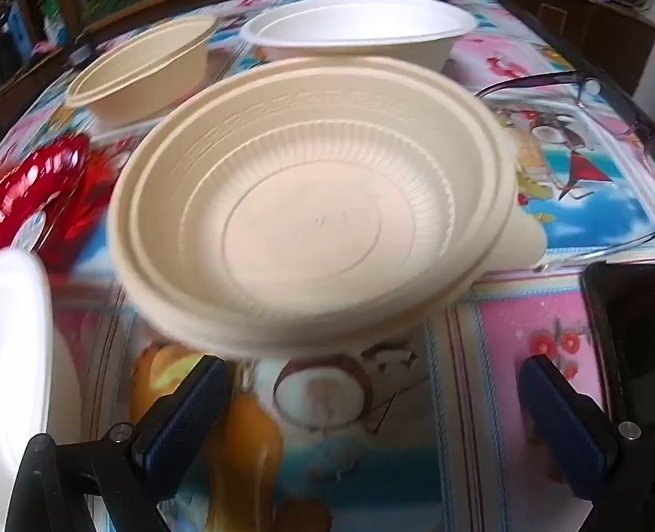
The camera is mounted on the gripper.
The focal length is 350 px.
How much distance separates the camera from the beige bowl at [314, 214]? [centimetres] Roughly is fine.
About 16 cm from the camera.
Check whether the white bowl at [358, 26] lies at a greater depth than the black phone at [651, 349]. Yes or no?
Yes
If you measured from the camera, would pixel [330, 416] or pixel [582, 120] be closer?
Pixel [330, 416] is the nearer one.
